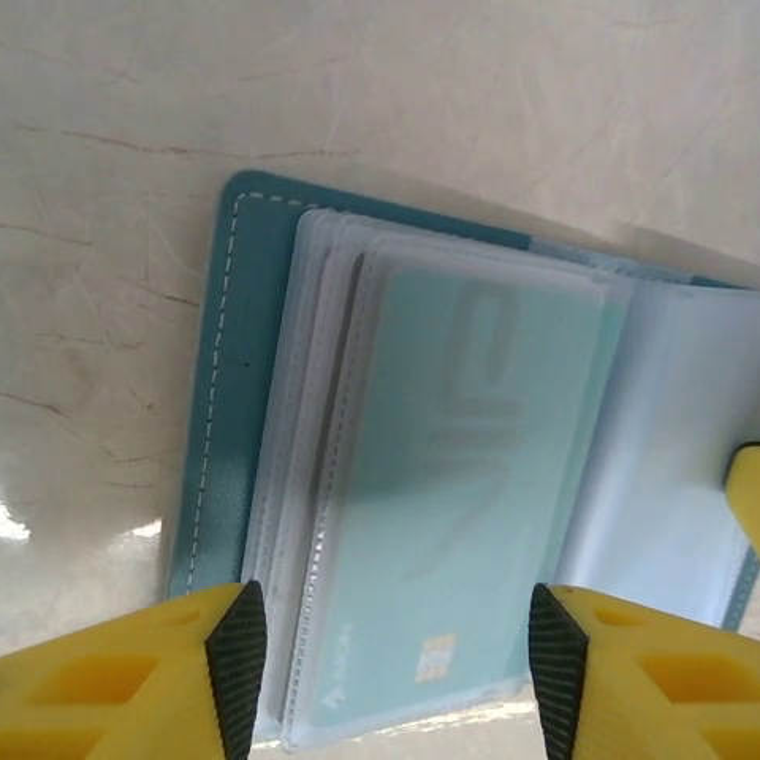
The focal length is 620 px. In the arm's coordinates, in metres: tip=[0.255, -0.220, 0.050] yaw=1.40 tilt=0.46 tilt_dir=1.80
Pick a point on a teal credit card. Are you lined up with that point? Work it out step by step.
Teal credit card: pixel (450, 507)
Spot straight below the gripper: (347, 547)
Gap right in the image ≈ 0.021 m
Gap up in the image ≈ 0.004 m
Image right, in the arm's axes = (cos(yaw), sin(yaw)) = (cos(1.40), sin(1.40)) = (0.170, 0.985)
Image up, in the arm's axes = (-sin(yaw), cos(yaw)) = (-0.985, 0.170)
Move = gap right × image right + gap up × image up = 0.021 × (0.170, 0.985) + 0.004 × (-0.985, 0.170) = (0.000, 0.021) m
New position = tip + move = (0.255, -0.220) + (0.000, 0.021) = (0.255, -0.199) m
Length of the move = √(0.000² + 0.021²) = 0.021 m
Lined up (within 0.02 m)? 0.021 ≥ 0.02, so no
